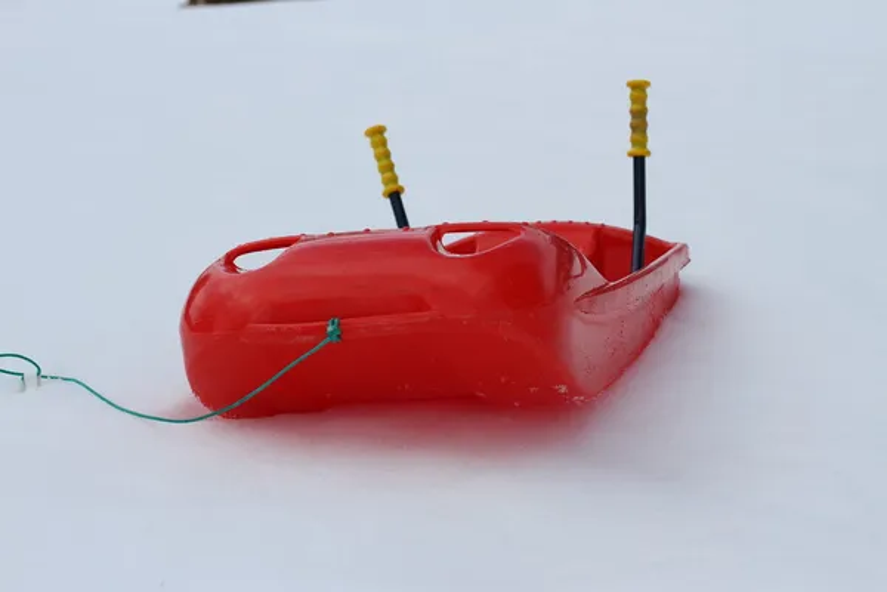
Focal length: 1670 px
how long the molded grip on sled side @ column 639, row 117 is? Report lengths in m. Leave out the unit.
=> 0.11
